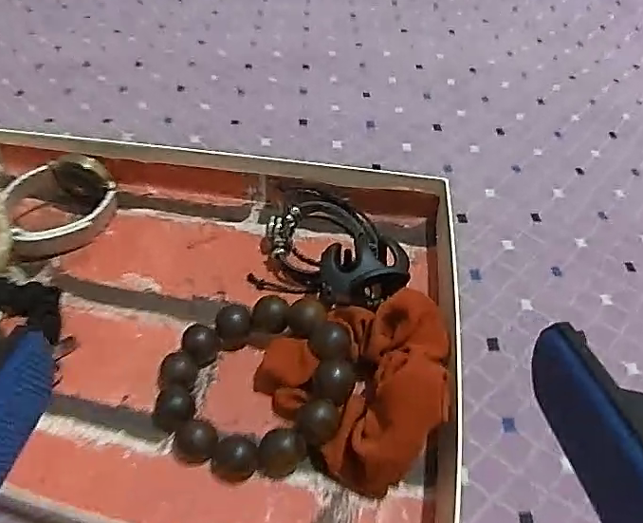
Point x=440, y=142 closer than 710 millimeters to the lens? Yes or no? yes
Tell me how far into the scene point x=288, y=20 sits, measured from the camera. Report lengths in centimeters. 61.1 centimeters
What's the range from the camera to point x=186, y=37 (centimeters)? 56.5 centimeters
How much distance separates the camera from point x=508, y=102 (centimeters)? 48.6 centimeters
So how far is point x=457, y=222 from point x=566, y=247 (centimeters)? 7.5 centimeters
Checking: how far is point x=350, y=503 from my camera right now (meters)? 0.241 meters
